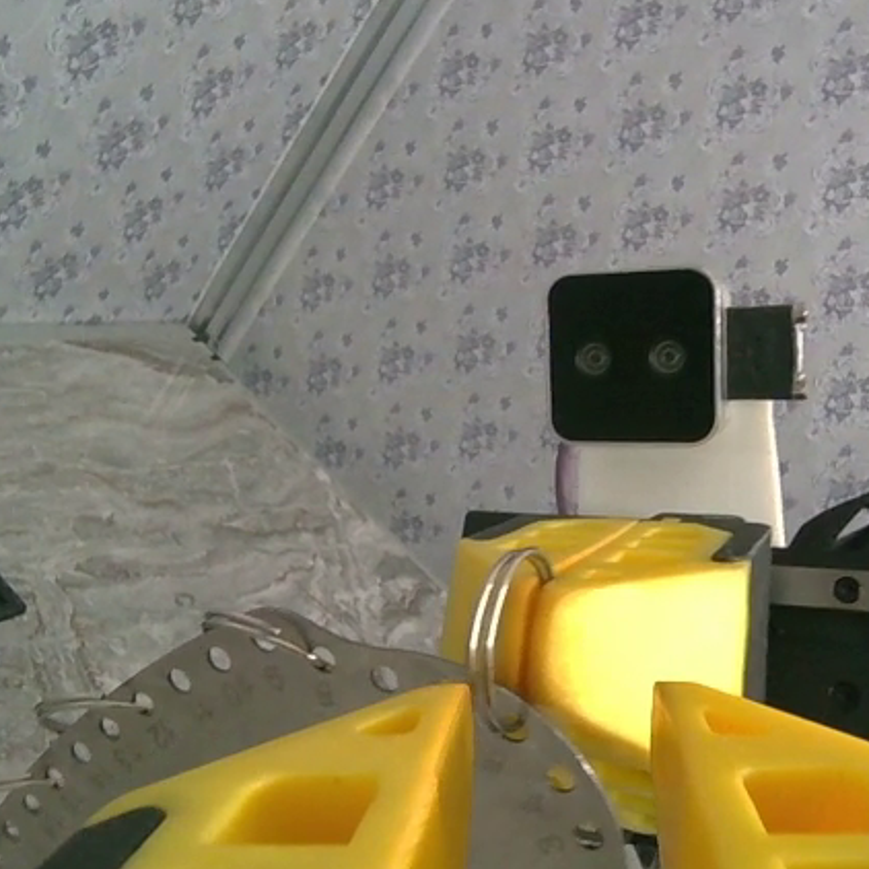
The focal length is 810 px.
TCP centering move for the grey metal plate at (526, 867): 0.4 cm to the left, 2.7 cm down.
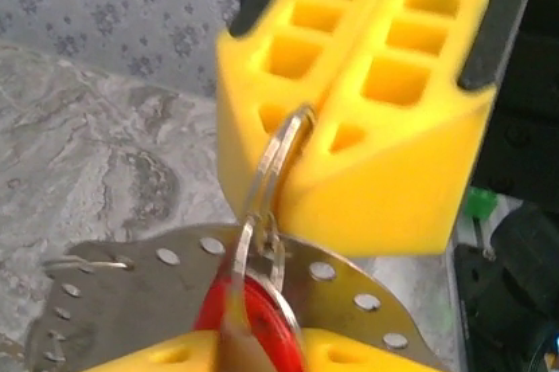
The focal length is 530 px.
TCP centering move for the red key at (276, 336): 0.3 cm to the right, 1.3 cm up.
